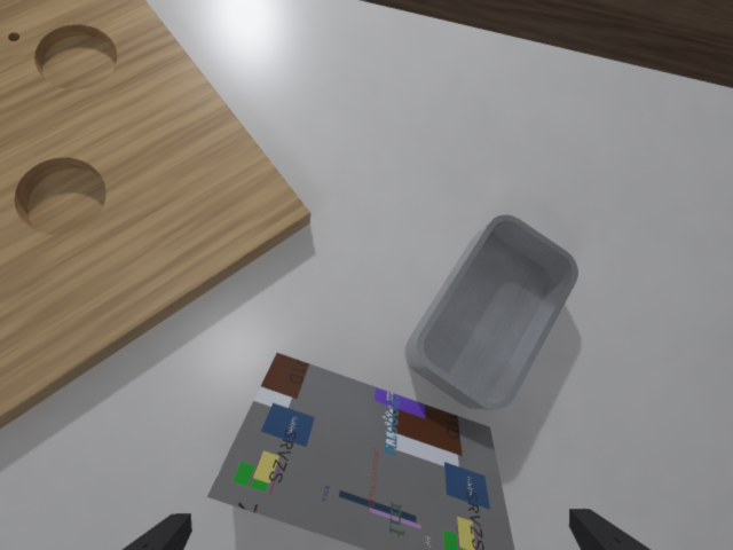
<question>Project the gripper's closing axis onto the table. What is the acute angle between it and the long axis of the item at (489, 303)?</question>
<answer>Approximately 55°</answer>
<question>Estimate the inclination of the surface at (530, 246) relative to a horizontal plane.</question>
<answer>Approximately 90°</answer>
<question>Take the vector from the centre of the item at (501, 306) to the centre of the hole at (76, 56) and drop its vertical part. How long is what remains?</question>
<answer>Approximately 25 centimeters</answer>
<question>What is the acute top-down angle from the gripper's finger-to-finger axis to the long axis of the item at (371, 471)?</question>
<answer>Approximately 19°</answer>
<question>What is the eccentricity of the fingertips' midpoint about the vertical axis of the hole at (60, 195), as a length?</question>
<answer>Approximately 18 centimeters</answer>
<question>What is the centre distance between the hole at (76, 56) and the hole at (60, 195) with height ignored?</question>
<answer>Approximately 8 centimeters</answer>
